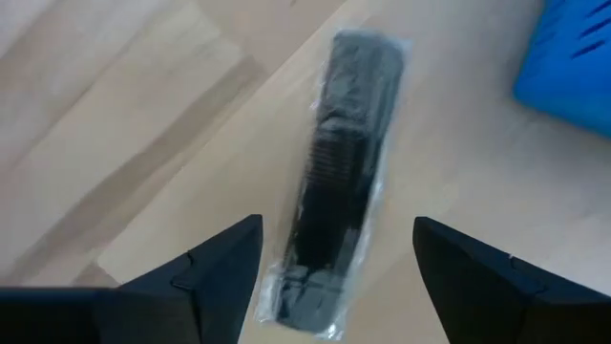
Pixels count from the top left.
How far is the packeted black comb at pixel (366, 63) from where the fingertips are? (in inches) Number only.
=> 2.7
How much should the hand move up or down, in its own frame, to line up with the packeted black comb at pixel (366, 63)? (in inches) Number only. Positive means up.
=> 2.2
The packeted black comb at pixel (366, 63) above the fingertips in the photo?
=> yes
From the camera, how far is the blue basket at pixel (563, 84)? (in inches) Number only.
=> 4.1
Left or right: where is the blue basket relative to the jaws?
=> right
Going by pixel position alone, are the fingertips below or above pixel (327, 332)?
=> above
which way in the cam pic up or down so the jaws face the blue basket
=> up
